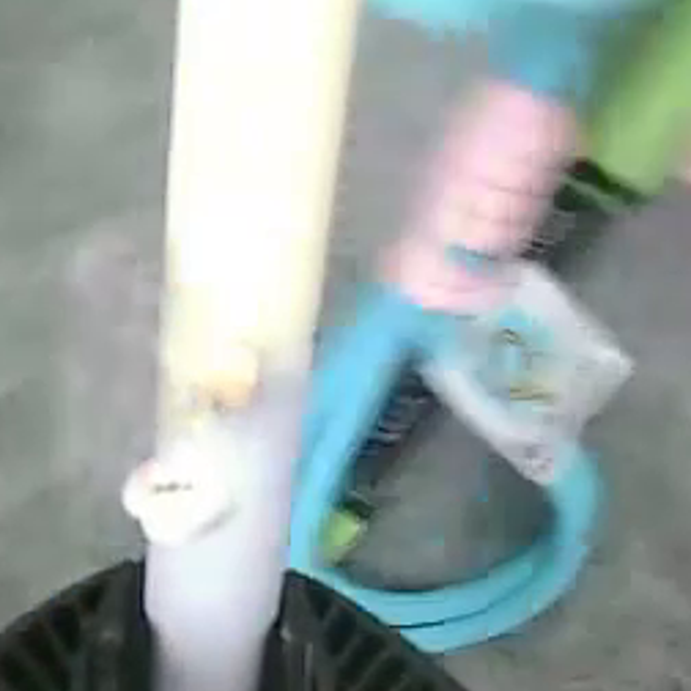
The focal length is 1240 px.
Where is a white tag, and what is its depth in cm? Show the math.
Location: (533, 366)
Edge pixels: (478, 435), (585, 313)
Apparent size = sqrt((585 - 478)**2 + (435 - 313)**2) = 162 px
True size ~ 2.9 cm
Distance from the camera = focal length * true size / apparent size = 1240 * 2.9 / 162 = 22.2 cm
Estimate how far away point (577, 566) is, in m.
0.233
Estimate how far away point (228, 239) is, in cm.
10.1
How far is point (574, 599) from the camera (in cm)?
23.6
